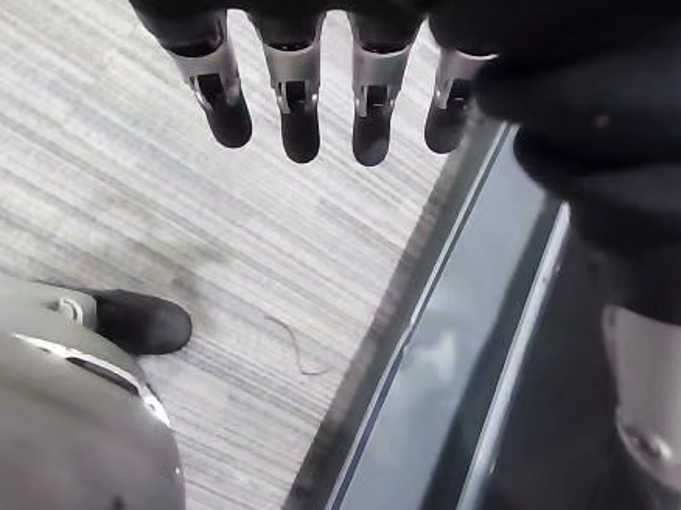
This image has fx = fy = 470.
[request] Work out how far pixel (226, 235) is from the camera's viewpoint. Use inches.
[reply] The camera is 23.2 in from pixel (226, 235).
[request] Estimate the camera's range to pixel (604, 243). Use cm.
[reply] Close to 6.7 cm.
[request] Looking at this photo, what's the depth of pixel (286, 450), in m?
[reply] I'd estimate 0.575 m.
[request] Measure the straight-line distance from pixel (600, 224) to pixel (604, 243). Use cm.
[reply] 0.3 cm
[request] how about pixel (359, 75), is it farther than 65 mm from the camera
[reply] yes
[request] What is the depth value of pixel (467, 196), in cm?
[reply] Looks like 55.8 cm.
